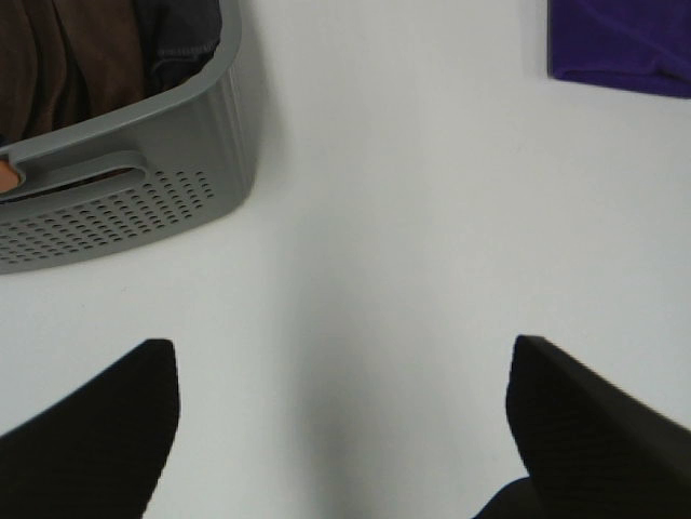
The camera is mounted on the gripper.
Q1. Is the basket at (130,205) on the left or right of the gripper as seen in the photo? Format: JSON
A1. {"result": "left"}

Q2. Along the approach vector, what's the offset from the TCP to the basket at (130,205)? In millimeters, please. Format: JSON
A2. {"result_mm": 237}

